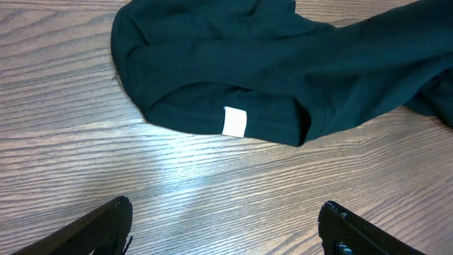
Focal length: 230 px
| the white label at [235, 125] physical width (cm) | 2.6 |
| the garment at [209, 54] depth estimate (cm) | 26.7 |
| estimated 3D distance, the white label at [235, 125] to the garment at [209, 54] (cm) | 8.7 |
